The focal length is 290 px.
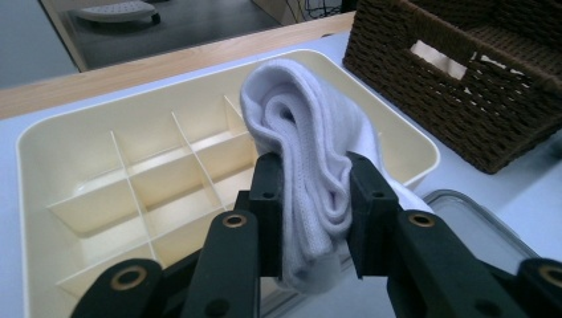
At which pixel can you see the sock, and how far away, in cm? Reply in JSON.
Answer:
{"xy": [310, 178], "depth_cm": 9.1}

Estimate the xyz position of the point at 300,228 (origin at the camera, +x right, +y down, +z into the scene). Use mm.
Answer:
(6, 21, 87)

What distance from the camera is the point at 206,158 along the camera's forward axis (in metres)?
0.266

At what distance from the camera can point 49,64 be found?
3.871 ft

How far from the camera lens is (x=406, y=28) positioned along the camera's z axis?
337 millimetres

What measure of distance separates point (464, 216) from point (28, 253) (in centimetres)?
35.1

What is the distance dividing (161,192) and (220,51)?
12.27 inches

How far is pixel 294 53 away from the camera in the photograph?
328 millimetres

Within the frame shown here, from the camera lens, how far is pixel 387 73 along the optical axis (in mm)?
385

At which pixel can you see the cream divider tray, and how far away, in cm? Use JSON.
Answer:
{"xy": [40, 159], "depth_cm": 23.0}

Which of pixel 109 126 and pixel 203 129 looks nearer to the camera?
pixel 109 126

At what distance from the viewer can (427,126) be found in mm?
364

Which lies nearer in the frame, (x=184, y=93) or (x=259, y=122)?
(x=259, y=122)

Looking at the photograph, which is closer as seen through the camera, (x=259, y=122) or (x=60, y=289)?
(x=259, y=122)

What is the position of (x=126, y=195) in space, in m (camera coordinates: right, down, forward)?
(-0.132, 0.031, 0.243)

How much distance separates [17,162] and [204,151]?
5.16 inches

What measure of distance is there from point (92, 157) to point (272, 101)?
244mm

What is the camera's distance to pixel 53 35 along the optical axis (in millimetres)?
1121

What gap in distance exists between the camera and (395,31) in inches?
13.78
